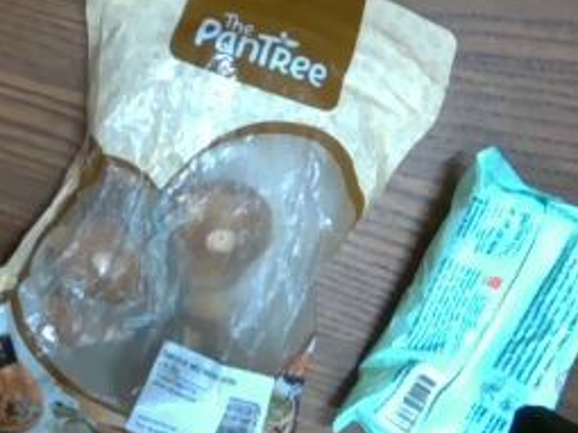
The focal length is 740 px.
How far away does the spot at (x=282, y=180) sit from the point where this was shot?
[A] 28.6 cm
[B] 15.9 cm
A
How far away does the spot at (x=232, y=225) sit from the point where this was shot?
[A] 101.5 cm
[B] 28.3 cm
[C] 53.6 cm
B
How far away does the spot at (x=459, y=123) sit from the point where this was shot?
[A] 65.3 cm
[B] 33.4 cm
B
